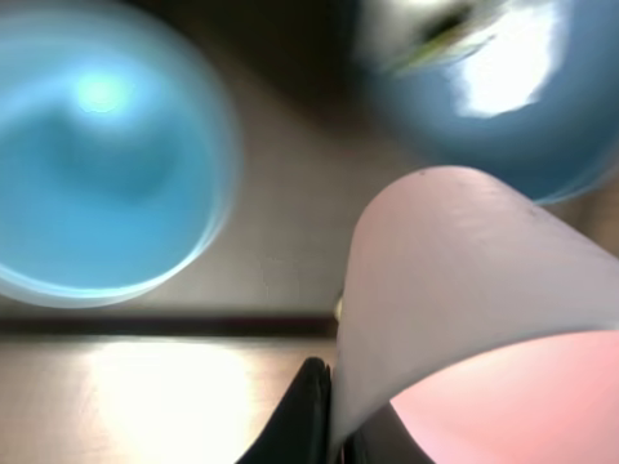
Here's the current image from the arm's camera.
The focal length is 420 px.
Would you say pixel (x=435, y=114) sits under 0.1 metres away from the camera?
No.

Is pixel (x=217, y=103) at less than 0.5 metres from the camera?
Yes.

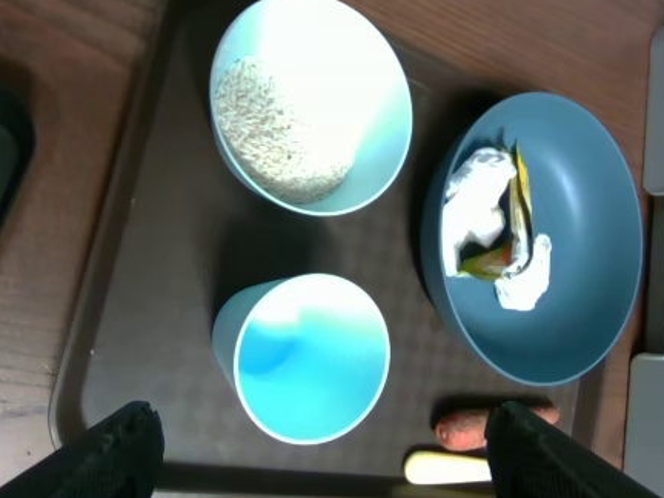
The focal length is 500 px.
Would you say pixel (x=423, y=220) sits under 0.46 metres away from the camera?
Yes.

Is pixel (x=463, y=100) at less than 0.18 metres from the camera?
No.

